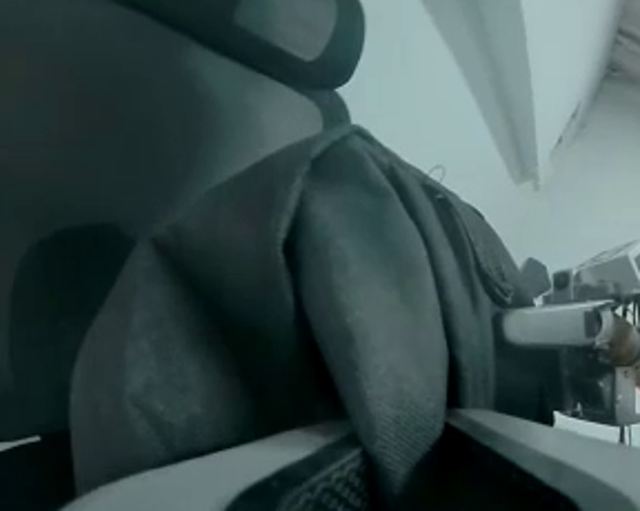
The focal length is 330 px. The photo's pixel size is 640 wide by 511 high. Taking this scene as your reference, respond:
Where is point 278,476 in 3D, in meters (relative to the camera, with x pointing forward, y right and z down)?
(0.072, -0.012, 0.051)

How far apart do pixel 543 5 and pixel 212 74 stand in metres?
1.035

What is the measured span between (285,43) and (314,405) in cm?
45.3

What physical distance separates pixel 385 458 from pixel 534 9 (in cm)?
116.1

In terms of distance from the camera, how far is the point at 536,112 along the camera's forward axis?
1.302 meters

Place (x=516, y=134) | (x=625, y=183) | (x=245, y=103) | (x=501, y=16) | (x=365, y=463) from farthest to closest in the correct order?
(x=625, y=183), (x=516, y=134), (x=501, y=16), (x=245, y=103), (x=365, y=463)

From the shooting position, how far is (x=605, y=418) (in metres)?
0.197

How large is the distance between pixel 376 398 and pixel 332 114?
1.678ft

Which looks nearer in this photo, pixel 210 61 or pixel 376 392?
pixel 376 392

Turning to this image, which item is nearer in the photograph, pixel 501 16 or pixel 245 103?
pixel 245 103

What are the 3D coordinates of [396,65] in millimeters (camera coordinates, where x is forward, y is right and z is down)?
(759, 174, -480)

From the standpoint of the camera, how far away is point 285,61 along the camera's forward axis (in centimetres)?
42.9

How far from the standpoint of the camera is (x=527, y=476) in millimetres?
58

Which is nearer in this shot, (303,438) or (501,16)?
(303,438)

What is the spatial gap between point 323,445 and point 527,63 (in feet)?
4.320

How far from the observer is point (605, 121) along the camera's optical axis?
104.51 inches

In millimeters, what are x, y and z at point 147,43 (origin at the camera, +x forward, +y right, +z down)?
(322, -194, -222)

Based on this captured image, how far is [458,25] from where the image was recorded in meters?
0.811

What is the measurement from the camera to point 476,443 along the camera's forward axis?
0.255 feet

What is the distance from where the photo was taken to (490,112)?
4.348 feet

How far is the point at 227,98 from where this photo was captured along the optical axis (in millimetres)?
412

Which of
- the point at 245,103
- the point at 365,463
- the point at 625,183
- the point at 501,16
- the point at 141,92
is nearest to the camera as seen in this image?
the point at 365,463

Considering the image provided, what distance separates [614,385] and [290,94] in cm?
51.9
